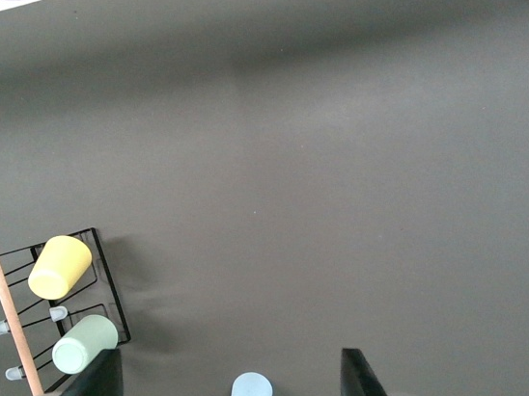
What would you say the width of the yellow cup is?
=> 67 mm
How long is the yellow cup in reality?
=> 104 mm
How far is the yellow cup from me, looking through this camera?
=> 578 mm
